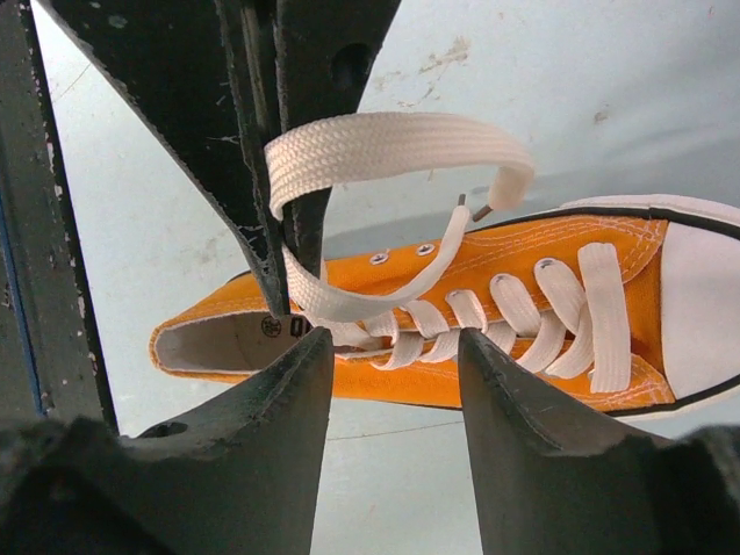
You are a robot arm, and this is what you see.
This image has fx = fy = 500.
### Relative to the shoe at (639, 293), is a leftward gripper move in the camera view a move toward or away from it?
Away from.

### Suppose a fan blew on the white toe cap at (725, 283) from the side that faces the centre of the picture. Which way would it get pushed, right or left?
Right.

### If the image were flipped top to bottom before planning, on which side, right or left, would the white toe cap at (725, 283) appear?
Right.

